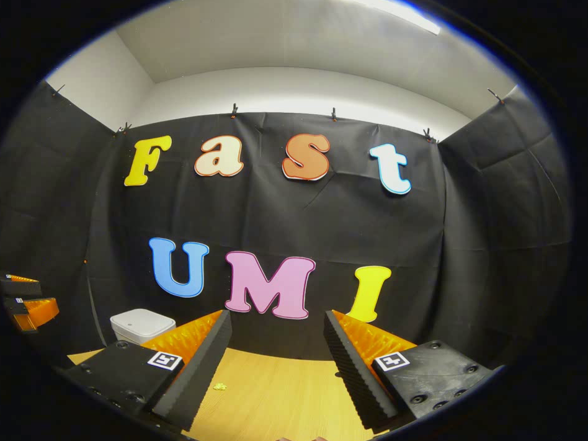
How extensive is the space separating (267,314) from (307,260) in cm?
31.6

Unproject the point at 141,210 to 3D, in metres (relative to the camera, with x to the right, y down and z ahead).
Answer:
(-0.755, -0.064, 0.779)

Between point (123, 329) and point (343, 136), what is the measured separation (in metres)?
1.199

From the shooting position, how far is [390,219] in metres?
0.732

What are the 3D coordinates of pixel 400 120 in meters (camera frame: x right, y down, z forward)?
(0.642, -0.659, 0.896)

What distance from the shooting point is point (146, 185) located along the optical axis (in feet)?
2.604

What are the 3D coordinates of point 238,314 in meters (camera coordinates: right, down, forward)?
(-0.229, 0.460, 0.740)

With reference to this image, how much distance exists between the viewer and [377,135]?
0.814 m

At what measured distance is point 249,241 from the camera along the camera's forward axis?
0.763 metres

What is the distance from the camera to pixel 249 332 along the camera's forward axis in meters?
0.734

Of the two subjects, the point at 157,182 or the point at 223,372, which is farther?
the point at 157,182

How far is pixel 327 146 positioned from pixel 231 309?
906 millimetres

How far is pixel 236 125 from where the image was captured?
87.7 cm

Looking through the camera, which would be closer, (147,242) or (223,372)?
(223,372)

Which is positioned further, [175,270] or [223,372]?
[175,270]

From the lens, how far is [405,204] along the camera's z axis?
733 millimetres

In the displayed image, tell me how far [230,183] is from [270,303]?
1.964 ft

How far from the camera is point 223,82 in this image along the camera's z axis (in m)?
0.988

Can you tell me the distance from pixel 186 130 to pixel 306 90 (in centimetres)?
76.4

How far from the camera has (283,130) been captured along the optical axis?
0.856m

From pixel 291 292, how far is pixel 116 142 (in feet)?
4.718
